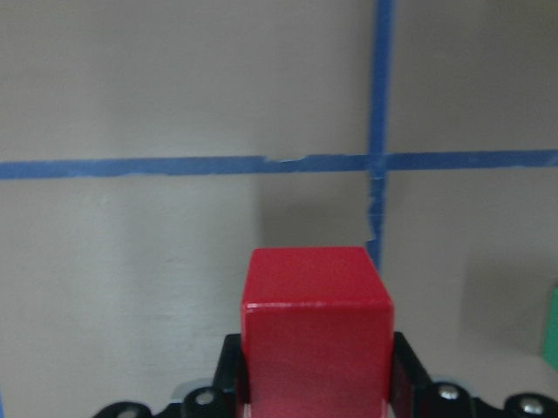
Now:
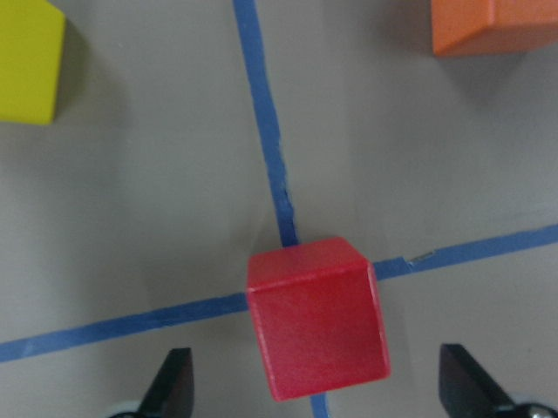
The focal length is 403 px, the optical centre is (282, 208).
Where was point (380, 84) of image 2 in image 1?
out of view
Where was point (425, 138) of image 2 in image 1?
out of view
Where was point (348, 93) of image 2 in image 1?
out of view
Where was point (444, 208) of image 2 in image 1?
out of view
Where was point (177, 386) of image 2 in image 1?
on the gripper
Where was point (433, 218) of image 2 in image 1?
out of view
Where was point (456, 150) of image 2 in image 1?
out of view
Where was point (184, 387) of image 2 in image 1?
on the gripper
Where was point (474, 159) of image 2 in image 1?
out of view
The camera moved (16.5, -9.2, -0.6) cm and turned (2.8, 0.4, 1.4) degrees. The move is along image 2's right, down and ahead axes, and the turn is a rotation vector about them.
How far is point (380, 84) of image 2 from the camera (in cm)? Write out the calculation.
Match in image 1: out of view, so can't triangulate
Depth ≈ 24.5 cm
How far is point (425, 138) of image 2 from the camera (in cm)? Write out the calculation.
Match in image 1: out of view, so can't triangulate
Depth ≈ 25.1 cm
